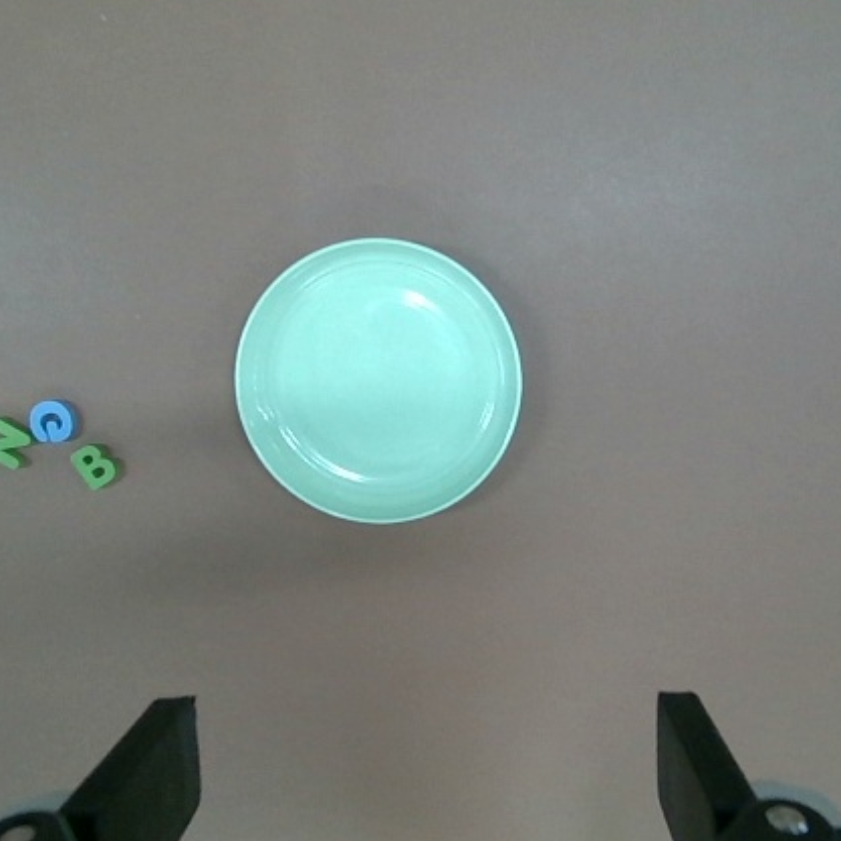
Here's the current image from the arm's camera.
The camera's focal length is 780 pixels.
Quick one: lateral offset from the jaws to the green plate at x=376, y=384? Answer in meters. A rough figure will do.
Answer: left 0.06
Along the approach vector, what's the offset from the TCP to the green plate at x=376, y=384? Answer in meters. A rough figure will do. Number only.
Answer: 0.41
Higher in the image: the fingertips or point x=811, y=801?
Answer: the fingertips
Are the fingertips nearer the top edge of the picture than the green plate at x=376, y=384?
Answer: no
